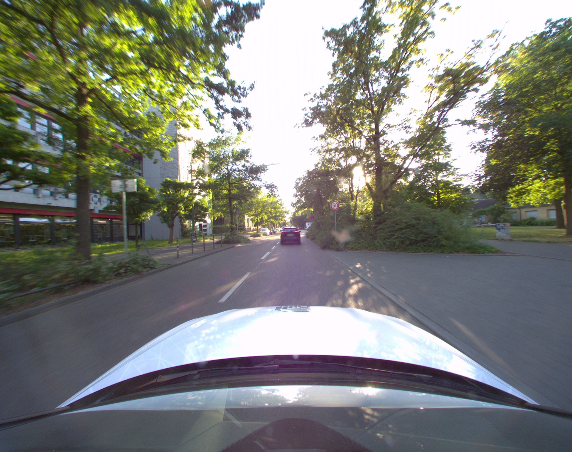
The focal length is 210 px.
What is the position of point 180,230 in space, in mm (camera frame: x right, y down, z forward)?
(-14826, 765, 28971)

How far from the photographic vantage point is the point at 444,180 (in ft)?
79.8

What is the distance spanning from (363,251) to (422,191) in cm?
1637

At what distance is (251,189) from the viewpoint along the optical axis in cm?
2329

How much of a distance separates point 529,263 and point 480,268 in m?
1.63

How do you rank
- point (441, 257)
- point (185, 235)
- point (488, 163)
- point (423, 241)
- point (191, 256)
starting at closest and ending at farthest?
point (441, 257), point (423, 241), point (191, 256), point (488, 163), point (185, 235)

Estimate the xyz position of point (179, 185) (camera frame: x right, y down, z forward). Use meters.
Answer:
(-11.17, -3.95, 21.64)

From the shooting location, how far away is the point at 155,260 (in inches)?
334

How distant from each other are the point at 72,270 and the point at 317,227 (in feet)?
81.2

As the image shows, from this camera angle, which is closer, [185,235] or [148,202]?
[148,202]

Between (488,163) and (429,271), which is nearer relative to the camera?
(429,271)

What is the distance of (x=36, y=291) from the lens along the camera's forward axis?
4643 mm

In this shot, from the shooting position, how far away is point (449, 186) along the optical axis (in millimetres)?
23047

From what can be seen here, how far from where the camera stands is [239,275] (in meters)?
6.78

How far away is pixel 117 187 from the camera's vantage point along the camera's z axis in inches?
347

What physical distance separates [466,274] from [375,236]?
243 inches

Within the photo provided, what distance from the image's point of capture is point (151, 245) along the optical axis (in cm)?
2030

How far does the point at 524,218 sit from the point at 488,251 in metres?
41.1

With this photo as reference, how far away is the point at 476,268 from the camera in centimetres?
634

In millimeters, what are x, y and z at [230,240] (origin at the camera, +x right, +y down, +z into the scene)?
(-5940, 1585, 21218)

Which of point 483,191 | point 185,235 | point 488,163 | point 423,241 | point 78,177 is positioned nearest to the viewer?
point 78,177

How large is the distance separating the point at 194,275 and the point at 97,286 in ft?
7.91

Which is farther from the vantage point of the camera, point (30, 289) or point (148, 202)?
point (148, 202)
